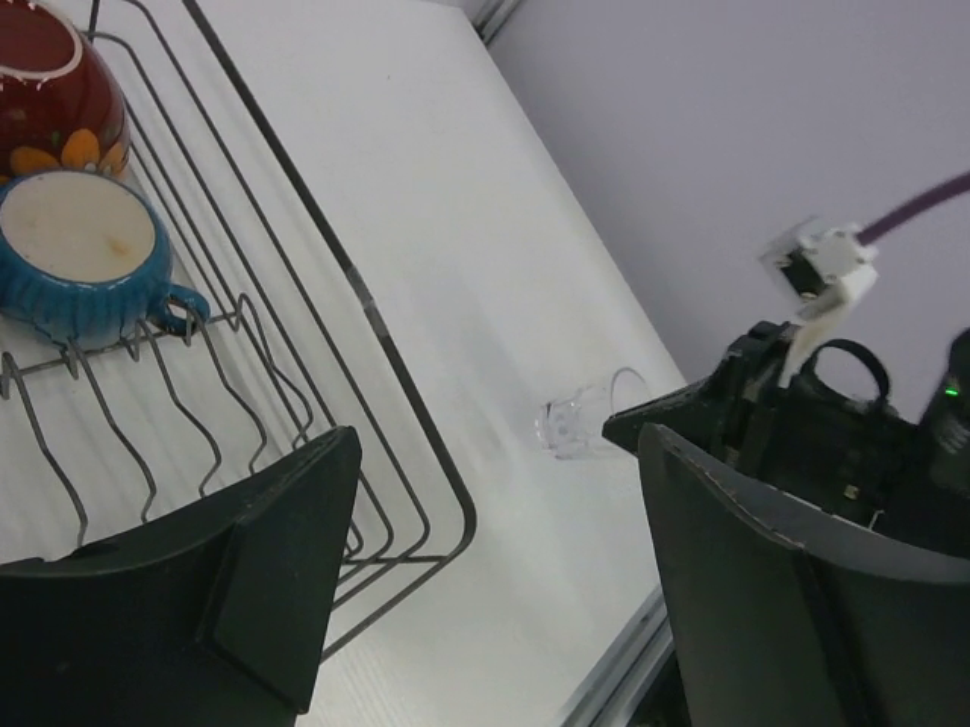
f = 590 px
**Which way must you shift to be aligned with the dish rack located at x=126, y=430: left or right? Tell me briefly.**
Going by the photo, left.

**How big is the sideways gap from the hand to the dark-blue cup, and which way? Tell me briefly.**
Maybe 19.5 cm left.

